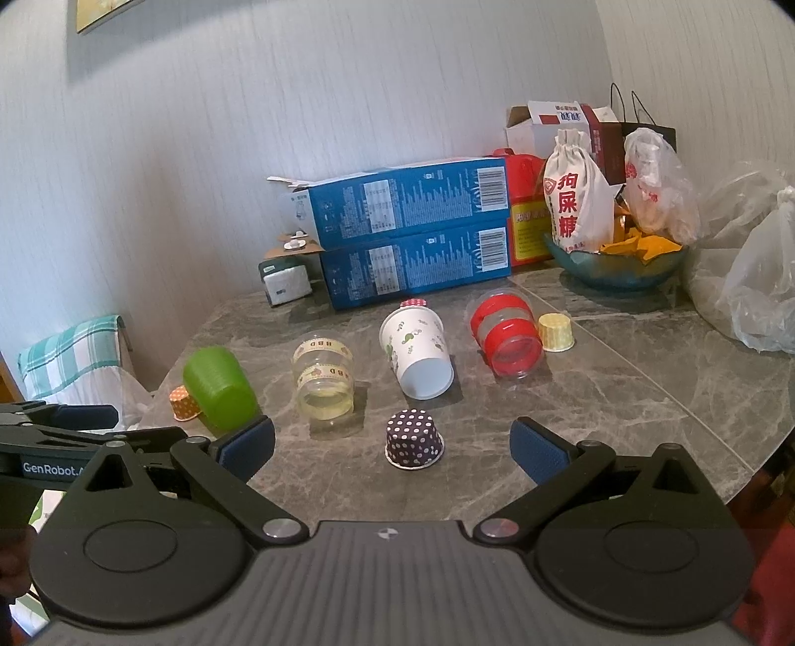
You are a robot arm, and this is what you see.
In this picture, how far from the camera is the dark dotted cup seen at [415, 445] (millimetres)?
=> around 275 millimetres
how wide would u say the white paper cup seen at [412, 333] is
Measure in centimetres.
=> around 5.6 centimetres
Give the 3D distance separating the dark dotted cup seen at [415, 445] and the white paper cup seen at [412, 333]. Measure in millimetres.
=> around 120 millimetres
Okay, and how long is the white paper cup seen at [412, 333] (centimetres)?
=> around 9.9 centimetres
